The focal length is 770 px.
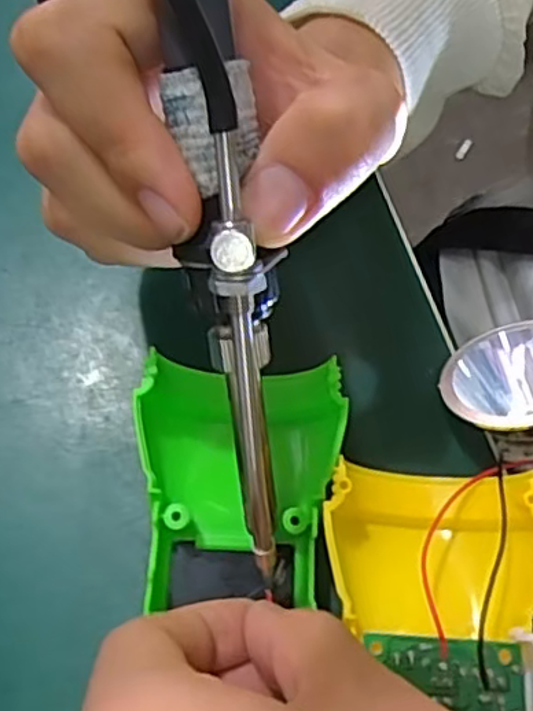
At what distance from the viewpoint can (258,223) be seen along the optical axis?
0.15 meters

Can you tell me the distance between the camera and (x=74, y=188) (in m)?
0.15

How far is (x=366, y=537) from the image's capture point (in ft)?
0.66

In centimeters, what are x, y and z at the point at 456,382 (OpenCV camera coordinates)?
(5.3, 0.7, 21.3)

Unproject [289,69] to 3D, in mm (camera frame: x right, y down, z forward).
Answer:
(5, -64, 165)

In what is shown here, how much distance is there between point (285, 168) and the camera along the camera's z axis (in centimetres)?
14.5

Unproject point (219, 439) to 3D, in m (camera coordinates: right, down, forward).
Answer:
(-0.013, 0.022, 0.212)

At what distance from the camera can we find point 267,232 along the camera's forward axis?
0.15 meters

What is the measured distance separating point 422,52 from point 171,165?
11.8cm

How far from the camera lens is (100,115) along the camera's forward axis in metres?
0.14

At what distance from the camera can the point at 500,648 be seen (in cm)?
17.1

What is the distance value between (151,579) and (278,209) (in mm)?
91

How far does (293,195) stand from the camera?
147 millimetres

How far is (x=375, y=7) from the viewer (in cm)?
21.9
